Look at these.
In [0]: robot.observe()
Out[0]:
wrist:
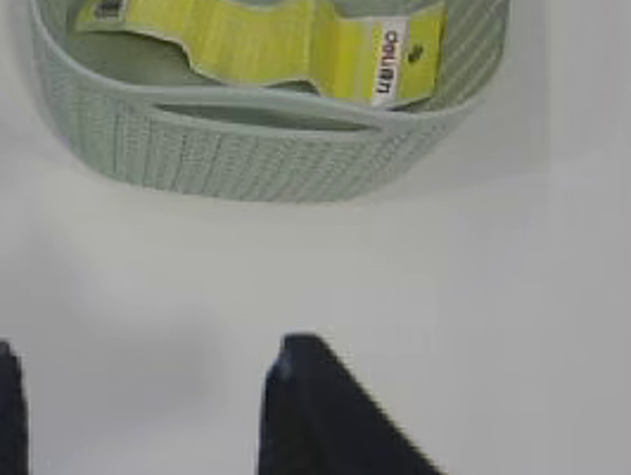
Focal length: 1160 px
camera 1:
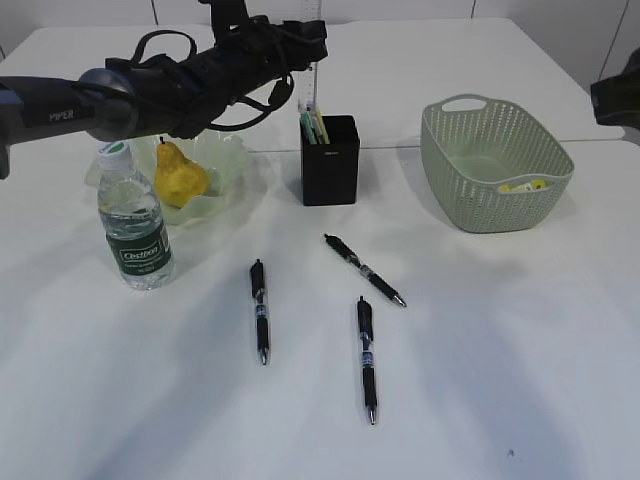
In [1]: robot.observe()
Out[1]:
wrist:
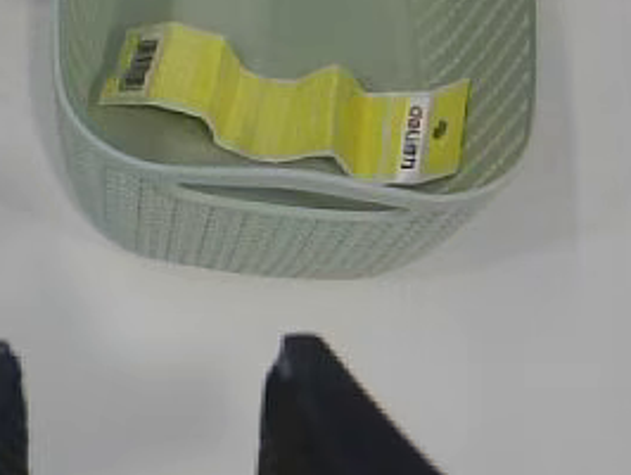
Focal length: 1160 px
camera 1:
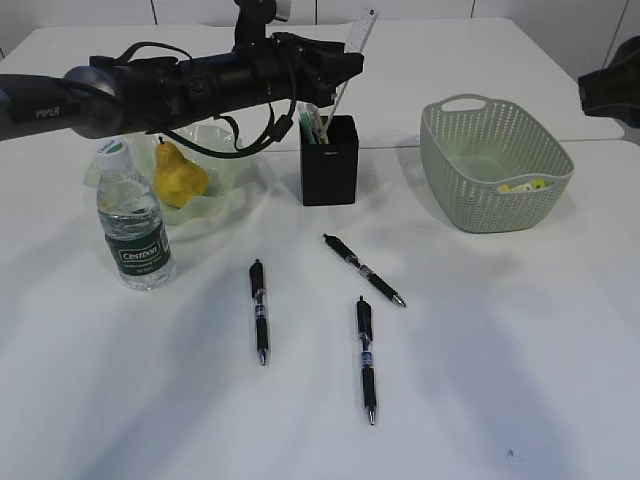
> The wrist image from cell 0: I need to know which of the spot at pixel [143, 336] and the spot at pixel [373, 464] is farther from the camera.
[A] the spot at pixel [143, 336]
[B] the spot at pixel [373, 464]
A
